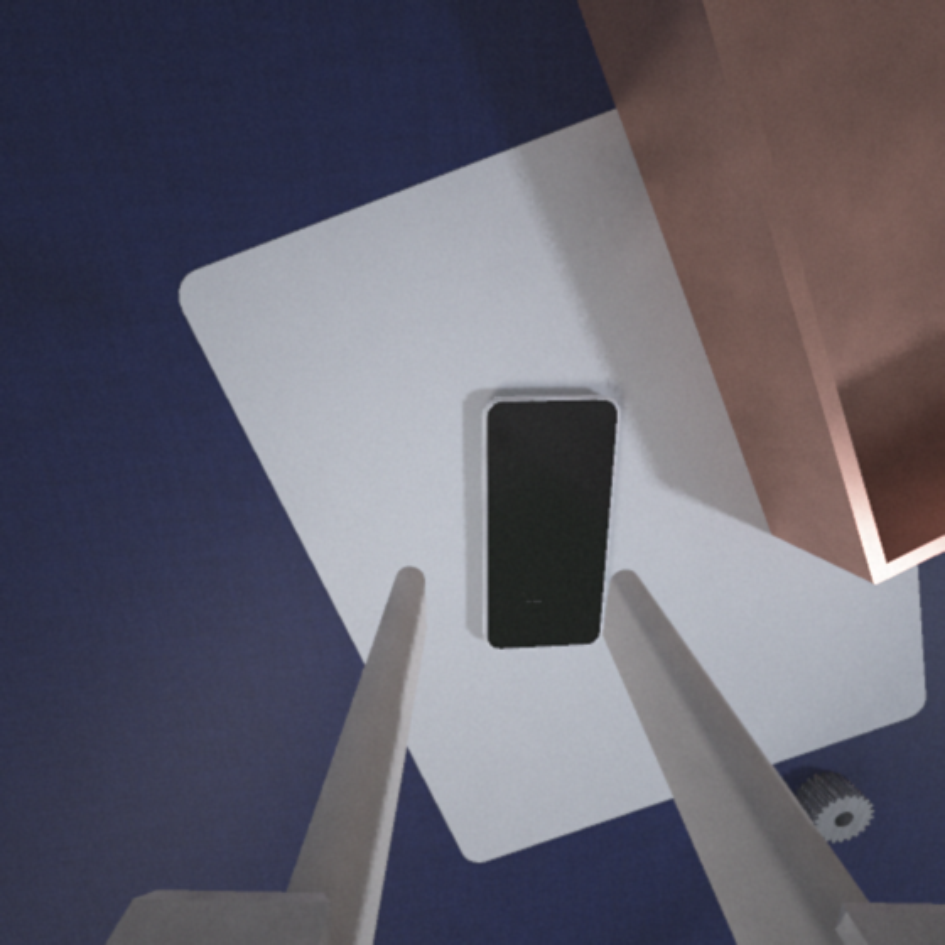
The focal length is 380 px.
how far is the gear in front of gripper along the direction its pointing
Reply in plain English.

That'd be 10.4 cm.

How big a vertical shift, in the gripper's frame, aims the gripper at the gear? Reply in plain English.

I'd say 24.3 cm down.

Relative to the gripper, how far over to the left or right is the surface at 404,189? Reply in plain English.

Probably 4.2 cm to the left.

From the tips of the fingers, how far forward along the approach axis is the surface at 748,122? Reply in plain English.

Still 8.3 cm.

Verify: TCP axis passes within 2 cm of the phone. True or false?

False.

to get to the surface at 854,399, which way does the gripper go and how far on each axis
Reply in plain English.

19.6 cm to the right, 2.9 cm up and 13.7 cm forward to get there.

